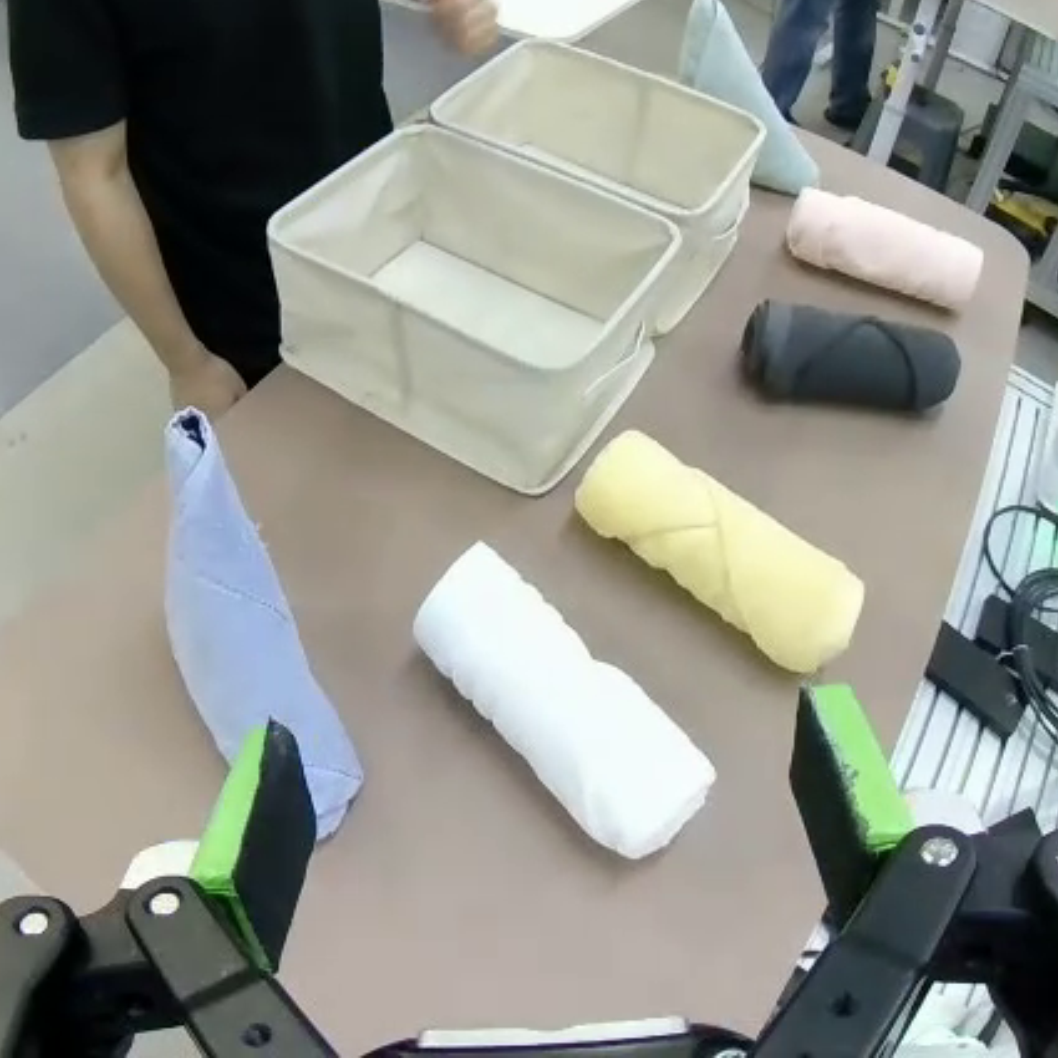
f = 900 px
(1) Suppose the yellow roll at [743, 561] gets flicked horizontally so it leaves the picture as soon as possible. Does it go left or right?
1. left
2. right
Solution: 2. right
(2) Suppose the image is cut in two down the middle and only the right piece is saved. Is the blue towel at [235, 633] in the saved piece?
1. yes
2. no
Solution: 2. no
(3) To set a cup down as far from the blue towel at [235, 633] as possible, which side of the image should it go on, right or left?
1. right
2. left
Solution: 1. right
